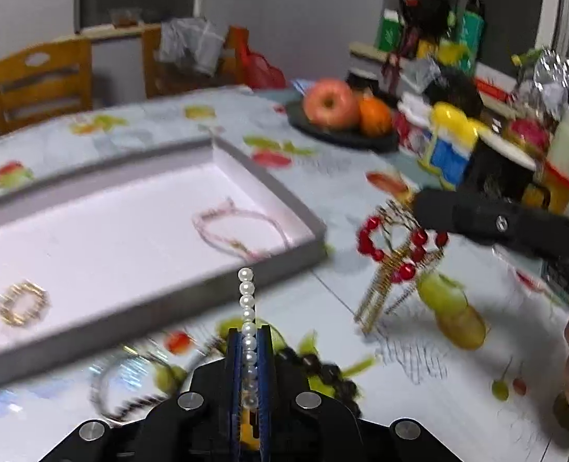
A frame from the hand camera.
farther from camera (the point at <493, 388> vs the point at <9, 229>) = the point at <9, 229>
the point at <213, 5> distance from lens = 1125 mm
the point at <285, 63> → the point at <493, 388> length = 1460 mm
camera range to the point at <285, 63> = 1335 mm
distance from camera to the point at <286, 273> = 239 mm
viewer distance to the point at <314, 448> = 64 mm
